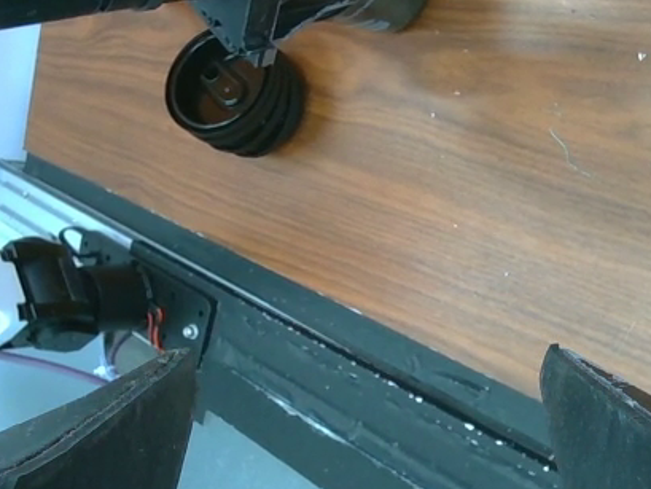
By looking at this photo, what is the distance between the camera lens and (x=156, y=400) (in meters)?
0.122

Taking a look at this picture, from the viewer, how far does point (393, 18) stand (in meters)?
0.419

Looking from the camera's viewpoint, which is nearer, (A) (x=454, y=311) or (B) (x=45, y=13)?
(B) (x=45, y=13)

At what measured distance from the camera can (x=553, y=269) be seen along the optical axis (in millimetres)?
387

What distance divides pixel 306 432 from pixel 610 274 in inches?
10.57

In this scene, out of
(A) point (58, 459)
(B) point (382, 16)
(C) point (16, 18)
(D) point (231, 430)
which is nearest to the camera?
(A) point (58, 459)

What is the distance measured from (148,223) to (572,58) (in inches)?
16.37

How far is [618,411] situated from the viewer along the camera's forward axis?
0.097m

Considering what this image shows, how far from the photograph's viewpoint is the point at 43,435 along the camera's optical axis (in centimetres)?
9.1

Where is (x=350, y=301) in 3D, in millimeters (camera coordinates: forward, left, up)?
(482, -20, -44)

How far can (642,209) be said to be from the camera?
355mm

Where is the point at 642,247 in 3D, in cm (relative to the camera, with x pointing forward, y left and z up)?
(35.5, -18.7, -0.2)

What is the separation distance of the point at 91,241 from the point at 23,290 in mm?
179

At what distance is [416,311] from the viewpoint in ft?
1.468

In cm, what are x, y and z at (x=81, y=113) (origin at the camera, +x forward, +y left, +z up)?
(68.9, 25.6, 13.7)

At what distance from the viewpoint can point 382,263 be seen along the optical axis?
464 millimetres

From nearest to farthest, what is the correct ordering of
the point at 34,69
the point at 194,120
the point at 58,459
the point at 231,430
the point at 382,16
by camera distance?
the point at 58,459
the point at 382,16
the point at 194,120
the point at 231,430
the point at 34,69

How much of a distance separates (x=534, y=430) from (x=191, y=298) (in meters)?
0.323

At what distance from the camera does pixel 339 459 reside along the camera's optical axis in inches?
19.03

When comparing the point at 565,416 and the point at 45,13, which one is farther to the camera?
the point at 45,13

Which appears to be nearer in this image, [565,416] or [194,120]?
[565,416]

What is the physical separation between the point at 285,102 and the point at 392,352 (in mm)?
202

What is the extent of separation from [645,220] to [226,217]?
1.125ft
